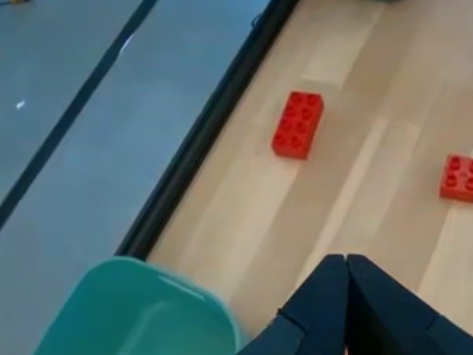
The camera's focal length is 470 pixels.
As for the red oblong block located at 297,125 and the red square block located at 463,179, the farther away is the red oblong block.
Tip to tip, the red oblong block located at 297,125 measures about 69 mm.
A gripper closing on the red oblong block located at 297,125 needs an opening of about 37 mm.
